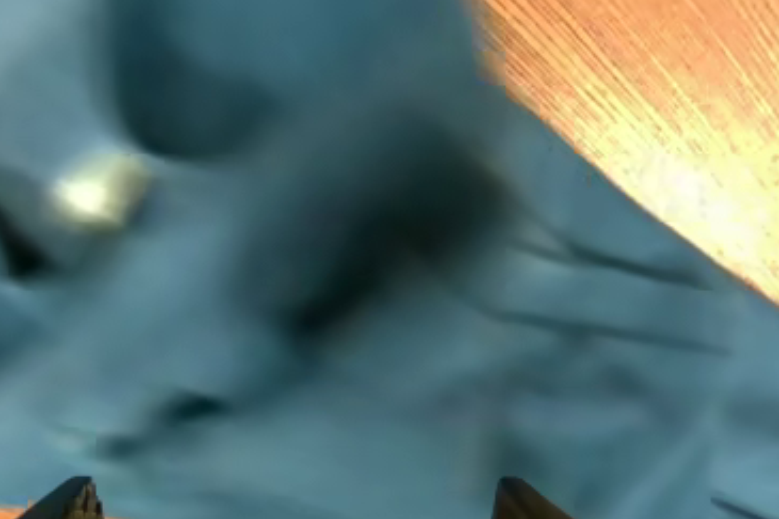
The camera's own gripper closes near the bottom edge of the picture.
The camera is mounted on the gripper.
(1) What about the blue cloth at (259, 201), within 4 centimetres of the jaw tips?
(A) Yes
(B) No
Solution: (B) No
